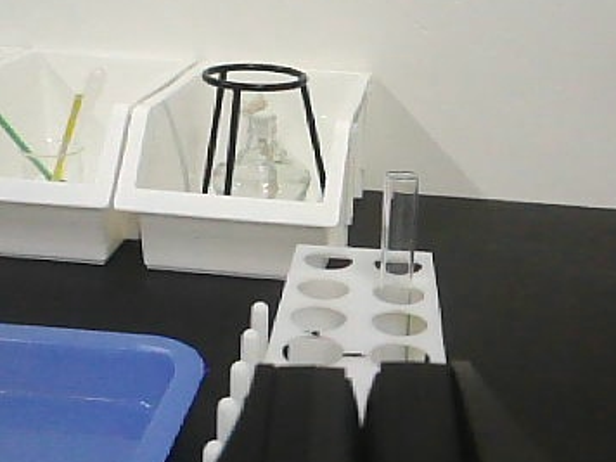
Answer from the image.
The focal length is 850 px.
<question>Seen from the camera, which is farther off, pixel <589, 267> or pixel <452, 336>?</question>
<answer>Pixel <589, 267>.</answer>
<question>Seen from the camera, which is farther off, pixel <502, 272> or pixel <513, 97>?</question>
<answer>Pixel <513, 97>.</answer>
<question>Seen from the camera, which is farther off, pixel <308, 132> or pixel <341, 455>?</question>
<answer>Pixel <308, 132>.</answer>
<question>what depth is pixel <260, 146> at
[inches] Round it. Spell it out.</question>
<answer>Twenty-six inches.</answer>
<question>need distance pixel <452, 336> to pixel <260, 146>
[inches] Round it. Spell it out.</question>
<answer>Nine inches.</answer>
<question>How far apart are pixel <308, 132> and pixel <502, 272> in real space, point to point in inches? Round it. Spell it out.</question>
<answer>Eight inches.</answer>
